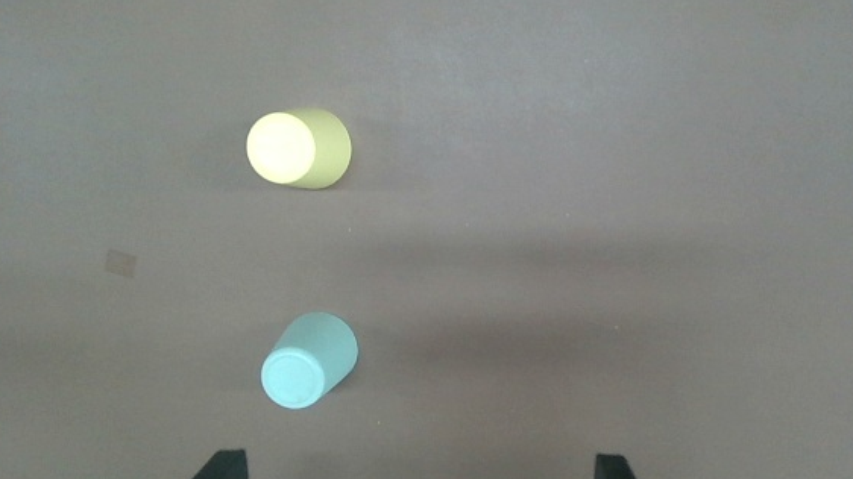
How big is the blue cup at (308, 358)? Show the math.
Physical size ≈ 10.2 cm
Endpoints: (270, 397), (346, 322)
Apparent size = √((346 - 270)² + (397 - 322)²) = 107 px
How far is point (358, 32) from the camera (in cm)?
53.2
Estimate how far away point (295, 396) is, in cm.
50.2
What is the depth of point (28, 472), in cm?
62.9
